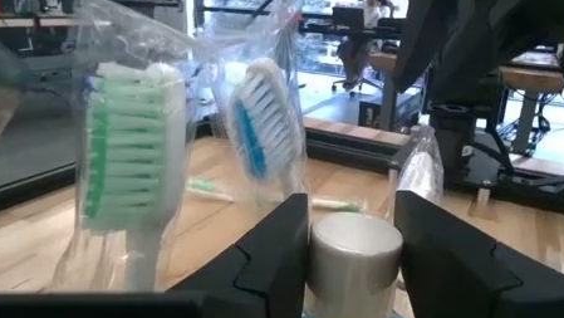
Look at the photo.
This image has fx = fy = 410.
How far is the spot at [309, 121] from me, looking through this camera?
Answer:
73.5 centimeters
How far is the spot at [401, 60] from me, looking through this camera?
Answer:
18.2 centimeters
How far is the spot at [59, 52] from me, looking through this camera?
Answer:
339.2 centimeters
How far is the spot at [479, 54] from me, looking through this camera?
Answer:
16.7 centimeters
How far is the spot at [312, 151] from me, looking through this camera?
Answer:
57.3 centimeters
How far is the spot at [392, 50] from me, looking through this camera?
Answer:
177.2 centimeters
